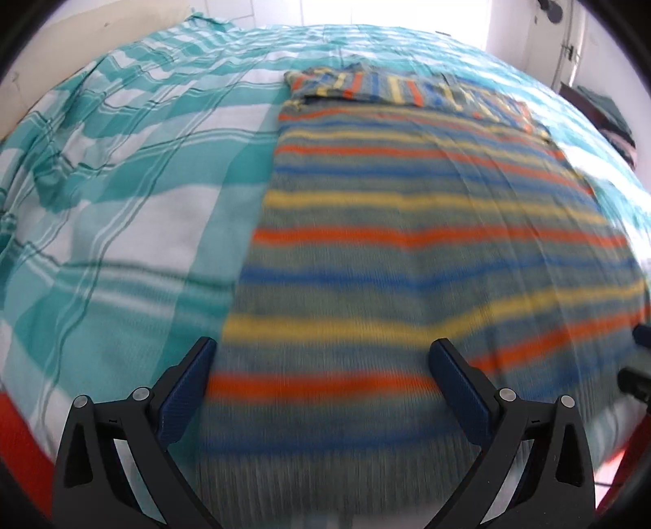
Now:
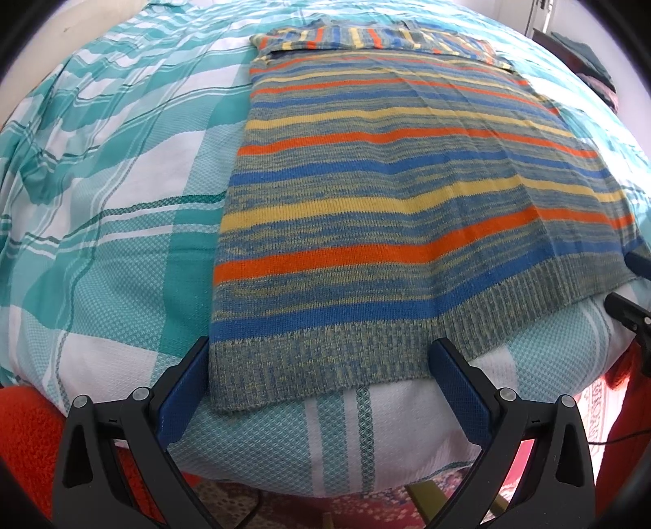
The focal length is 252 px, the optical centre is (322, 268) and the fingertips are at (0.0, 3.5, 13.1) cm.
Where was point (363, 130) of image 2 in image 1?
[396, 227]
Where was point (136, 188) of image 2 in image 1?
[139, 241]
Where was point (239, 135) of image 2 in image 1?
[256, 207]
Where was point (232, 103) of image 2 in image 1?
[254, 156]
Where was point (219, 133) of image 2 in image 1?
[236, 196]
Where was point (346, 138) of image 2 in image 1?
[377, 236]
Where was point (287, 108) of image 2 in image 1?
[314, 179]
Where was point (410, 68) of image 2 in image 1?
[451, 136]
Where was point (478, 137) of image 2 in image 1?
[517, 237]
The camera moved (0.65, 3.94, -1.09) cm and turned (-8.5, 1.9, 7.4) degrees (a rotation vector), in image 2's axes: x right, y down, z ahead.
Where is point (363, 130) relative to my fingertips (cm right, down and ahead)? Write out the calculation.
In image 1: (396, 227)
Lens distortion: too large to triangulate
Depth ≈ 14.2 cm
Right of the camera ≈ 2.6 cm
Down from the camera ≈ -8.8 cm
From the fingertips = (right, down, depth) - fingertips = (2.6, -8.8, 14.2) - (0.0, 3.5, 13.1) = (2.6, -12.3, 1.1) cm
Would the fingertips close on that exact spot? no
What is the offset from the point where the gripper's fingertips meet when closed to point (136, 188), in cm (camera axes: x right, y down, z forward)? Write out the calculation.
In image 1: (139, 241)
Lens distortion: too large to triangulate
Depth ≈ 14.6 cm
Right of the camera ≈ -14.2 cm
Down from the camera ≈ -6.2 cm
From the fingertips = (right, down, depth) - fingertips = (-14.2, -6.2, 14.6) - (0.0, 3.5, 13.1) = (-14.2, -9.7, 1.5) cm
Would the fingertips close on that exact spot? no
